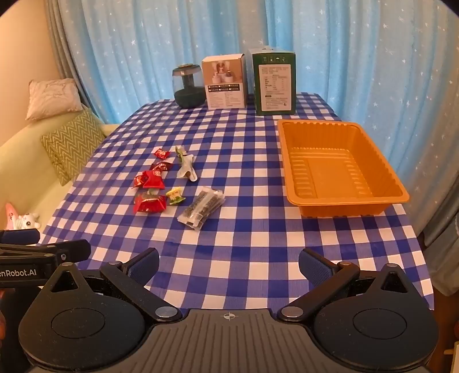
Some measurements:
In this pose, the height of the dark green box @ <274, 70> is 20 cm.
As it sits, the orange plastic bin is 7 cm tall.
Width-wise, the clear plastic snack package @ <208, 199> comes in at 4 cm.
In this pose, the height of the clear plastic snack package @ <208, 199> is 2 cm.
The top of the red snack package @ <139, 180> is 2 cm above the table.
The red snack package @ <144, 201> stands 3 cm high.
